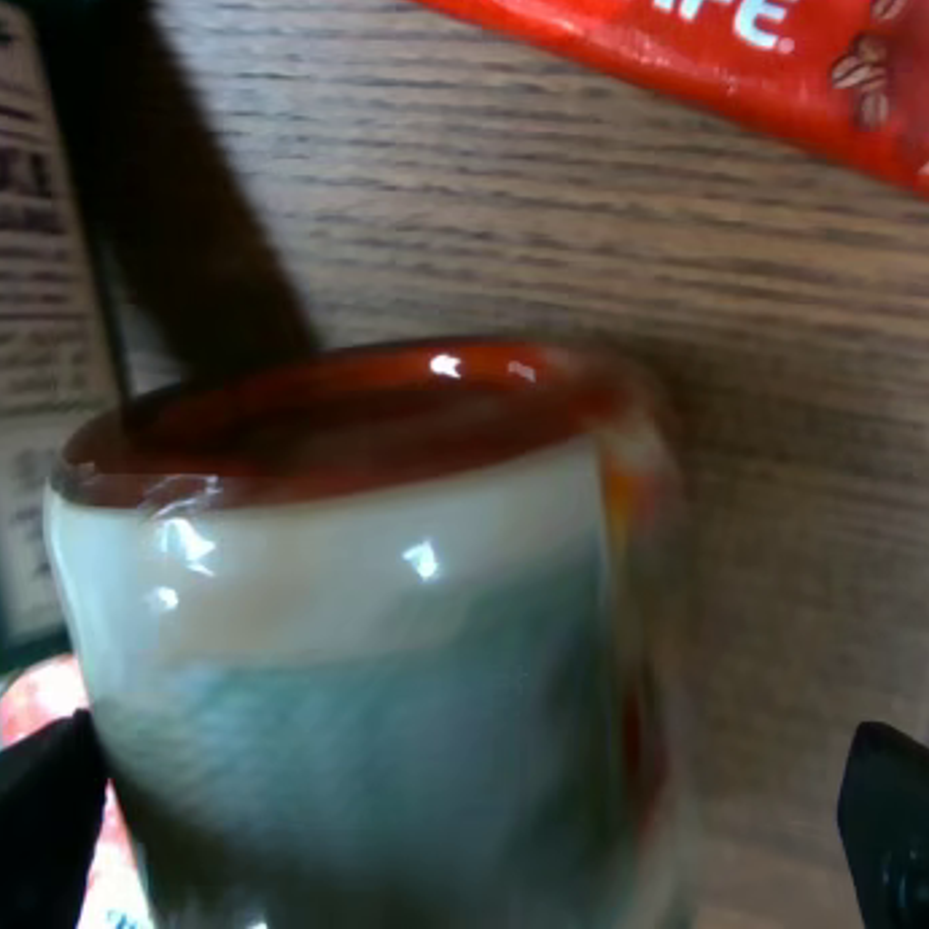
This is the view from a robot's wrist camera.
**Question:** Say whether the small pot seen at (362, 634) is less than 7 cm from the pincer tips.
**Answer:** yes

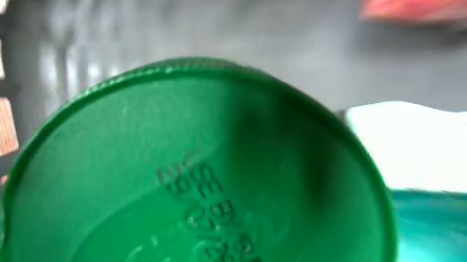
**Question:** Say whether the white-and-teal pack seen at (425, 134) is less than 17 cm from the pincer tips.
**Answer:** yes

